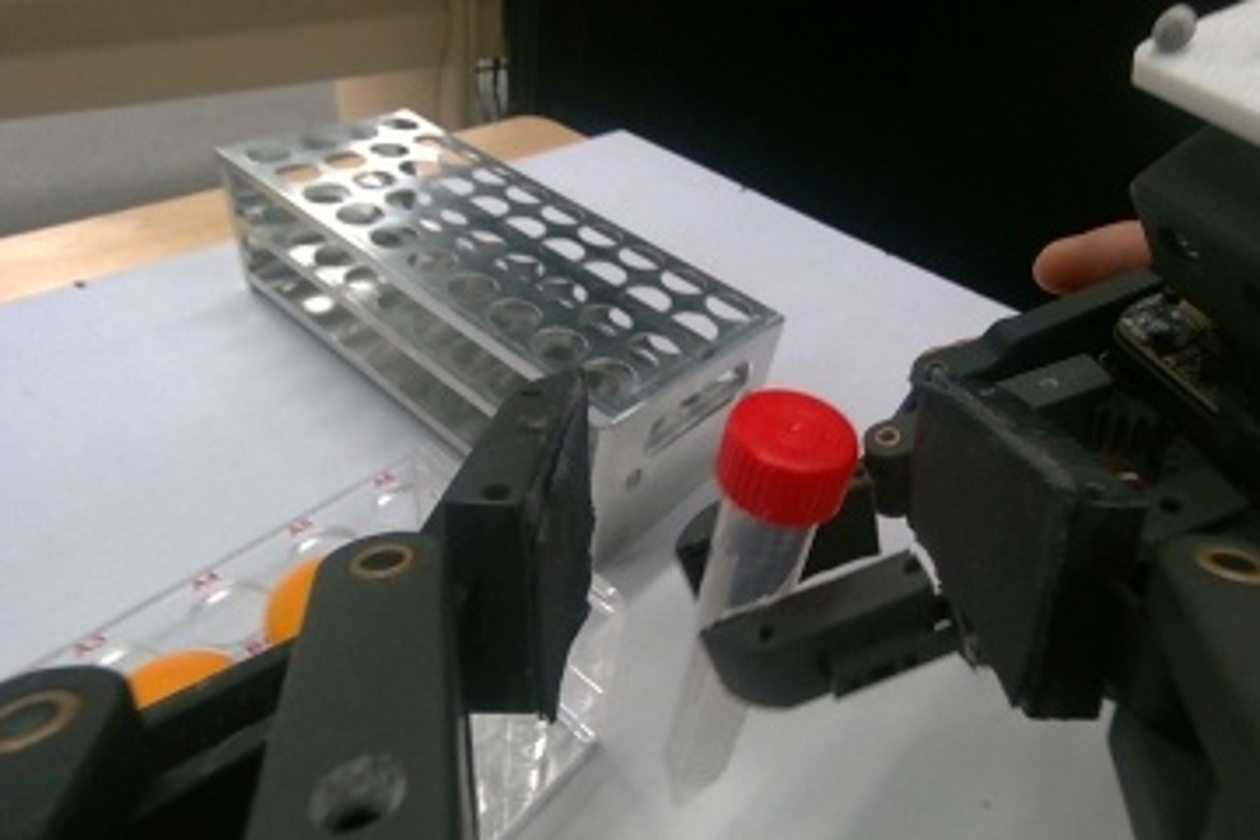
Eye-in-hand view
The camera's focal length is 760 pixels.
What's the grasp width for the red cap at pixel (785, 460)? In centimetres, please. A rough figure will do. 2
